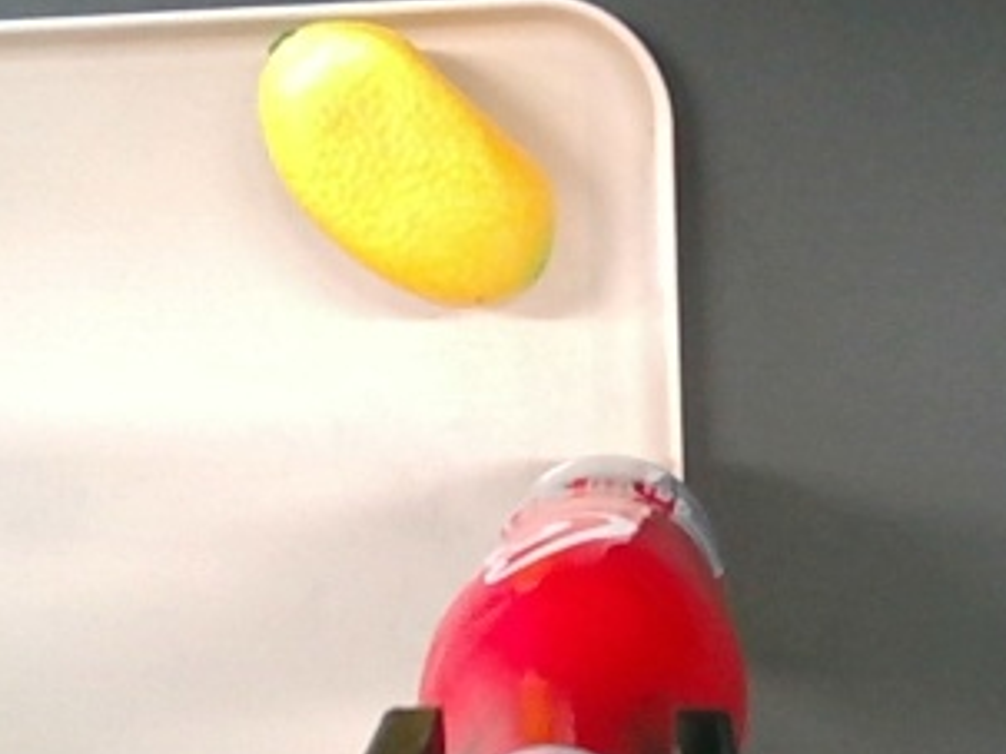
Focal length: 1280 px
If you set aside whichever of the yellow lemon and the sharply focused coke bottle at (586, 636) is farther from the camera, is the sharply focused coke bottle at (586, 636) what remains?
Yes.
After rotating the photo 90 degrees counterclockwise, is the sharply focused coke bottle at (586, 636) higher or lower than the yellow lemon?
Higher.
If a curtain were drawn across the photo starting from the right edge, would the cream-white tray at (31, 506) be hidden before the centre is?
No.
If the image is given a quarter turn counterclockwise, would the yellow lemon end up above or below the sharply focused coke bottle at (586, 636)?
Below.
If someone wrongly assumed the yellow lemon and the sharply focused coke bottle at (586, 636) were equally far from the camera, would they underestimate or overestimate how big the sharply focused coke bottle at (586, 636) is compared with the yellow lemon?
Overestimate.
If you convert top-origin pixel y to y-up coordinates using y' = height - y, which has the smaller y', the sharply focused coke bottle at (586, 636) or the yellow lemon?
The sharply focused coke bottle.
